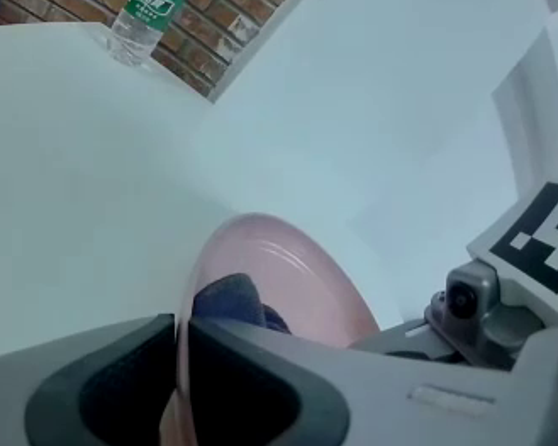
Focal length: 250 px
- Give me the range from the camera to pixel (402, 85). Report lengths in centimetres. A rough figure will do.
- That's 46 centimetres.
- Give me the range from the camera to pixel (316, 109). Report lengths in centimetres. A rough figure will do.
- That's 46 centimetres.
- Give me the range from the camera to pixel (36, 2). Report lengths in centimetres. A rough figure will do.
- That's 30 centimetres.
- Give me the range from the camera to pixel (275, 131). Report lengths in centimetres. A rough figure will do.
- That's 48 centimetres.
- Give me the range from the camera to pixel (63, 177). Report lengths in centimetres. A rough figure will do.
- That's 11 centimetres.
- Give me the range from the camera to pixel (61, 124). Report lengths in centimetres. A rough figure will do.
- That's 13 centimetres.
